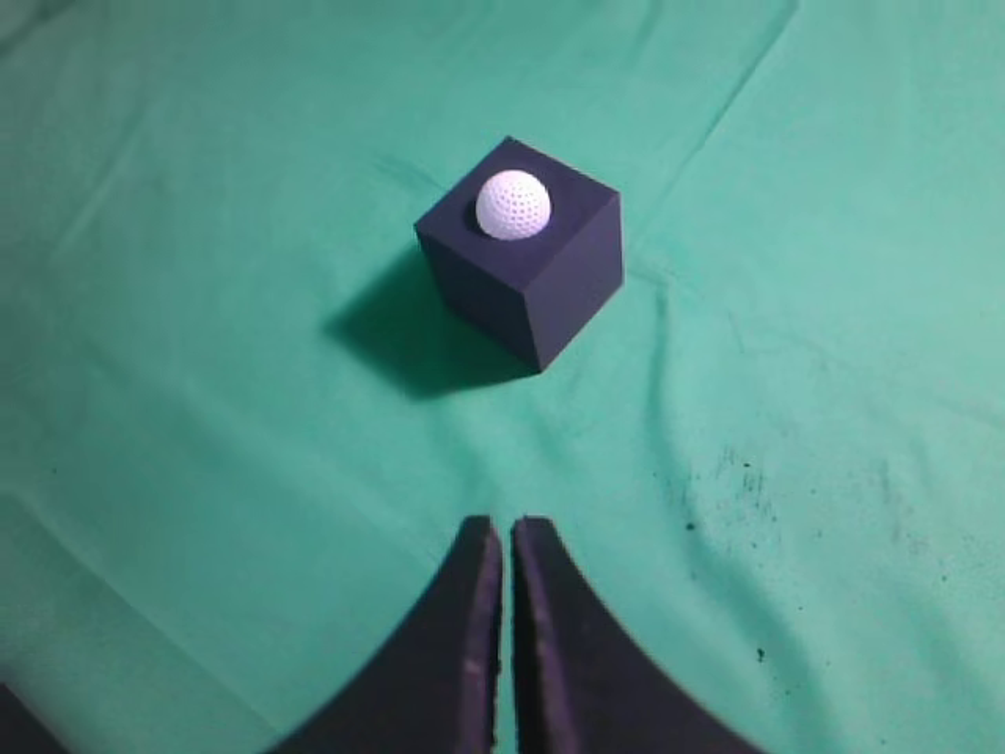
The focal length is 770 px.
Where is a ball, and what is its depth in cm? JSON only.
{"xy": [514, 206], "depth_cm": 40.3}
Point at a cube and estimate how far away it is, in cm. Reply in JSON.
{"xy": [544, 275], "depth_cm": 39.5}
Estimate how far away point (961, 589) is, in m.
0.357
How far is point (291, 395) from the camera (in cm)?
47.5
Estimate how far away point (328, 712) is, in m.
0.068
